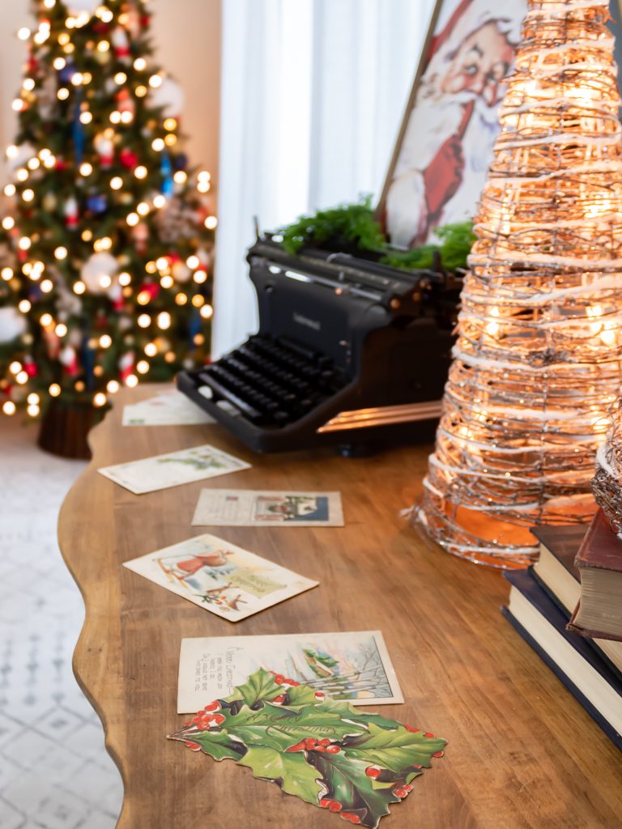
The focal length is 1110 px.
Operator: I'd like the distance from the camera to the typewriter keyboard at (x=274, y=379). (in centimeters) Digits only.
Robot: 128
